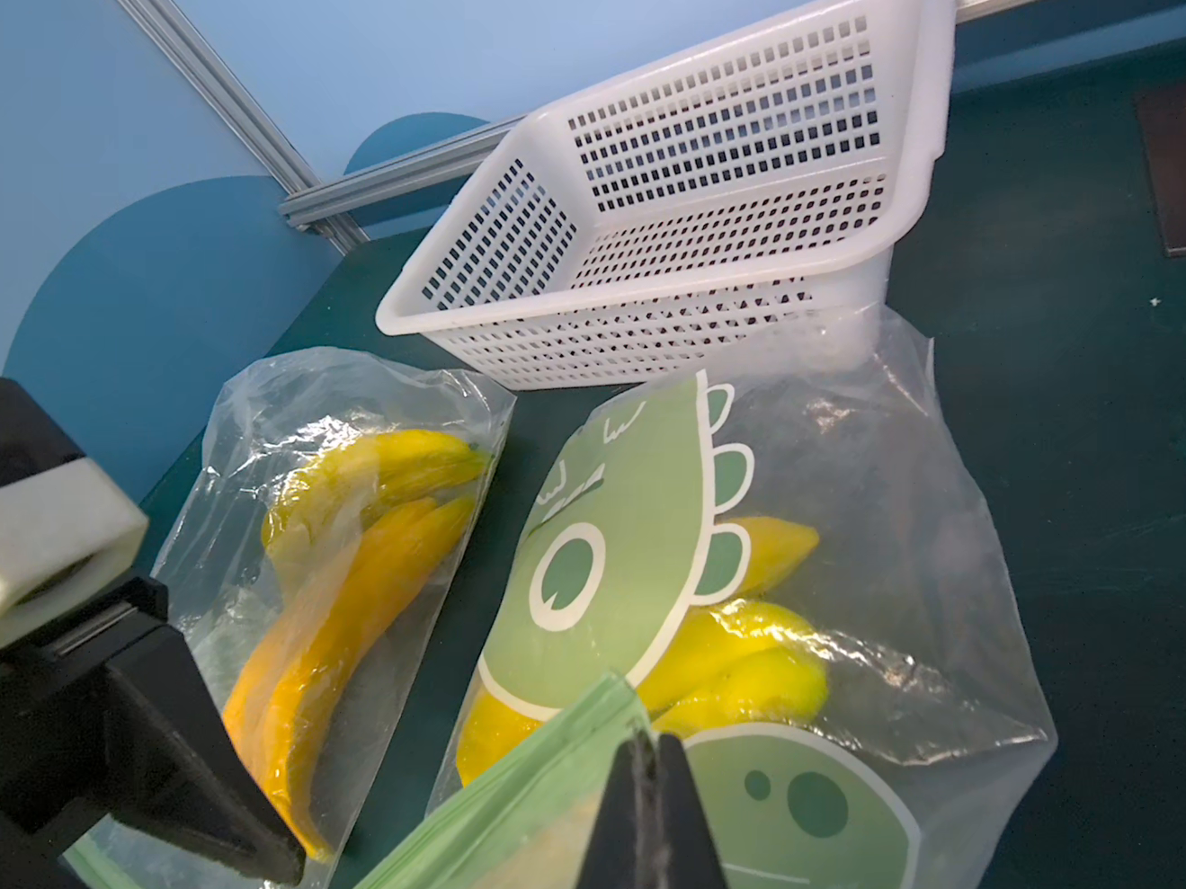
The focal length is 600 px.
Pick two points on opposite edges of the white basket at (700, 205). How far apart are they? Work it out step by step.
True span ≈ 35.6 cm
Opposite edges: (376, 321), (945, 117)
Span in the image = √((945 - 376)² + (321 - 117)²) = 604 px
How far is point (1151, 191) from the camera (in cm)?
33.4
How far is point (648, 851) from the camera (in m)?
0.07
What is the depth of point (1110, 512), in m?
0.25
